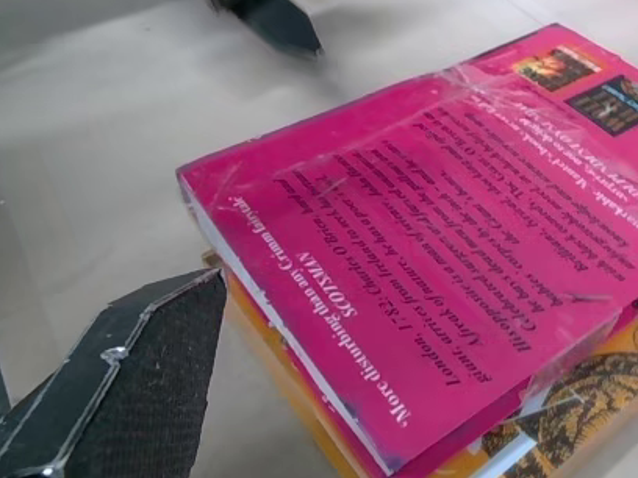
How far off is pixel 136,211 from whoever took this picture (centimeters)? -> It's roughly 32.2 centimeters from the lens.
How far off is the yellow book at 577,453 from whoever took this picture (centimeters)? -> It's roughly 21.1 centimeters from the lens.
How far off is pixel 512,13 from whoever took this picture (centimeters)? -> It's roughly 43.0 centimeters from the lens.
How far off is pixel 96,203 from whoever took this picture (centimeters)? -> It's roughly 32.6 centimeters from the lens.
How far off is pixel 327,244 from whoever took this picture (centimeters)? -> It's roughly 23.2 centimeters from the lens.
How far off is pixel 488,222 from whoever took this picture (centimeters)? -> It's roughly 23.7 centimeters from the lens.
